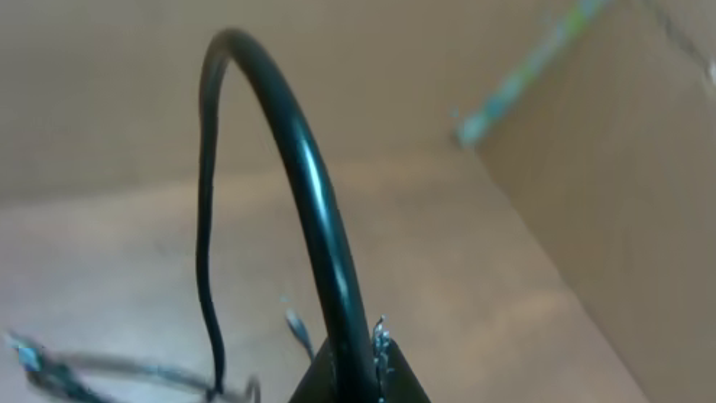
### Quick one: depth of the cardboard wall seen at [655, 149]?
A) 0.416 metres B) 0.795 metres
B)

### How far is the cardboard wall seen at [655, 149] away from the spot at [128, 298]?
A) 1.586 metres B) 0.852 metres C) 2.952 metres D) 5.493 metres
B)

### Which is more close to camera, the spot at [505, 296] or the spot at [384, 308]?
A) the spot at [384, 308] B) the spot at [505, 296]
A)

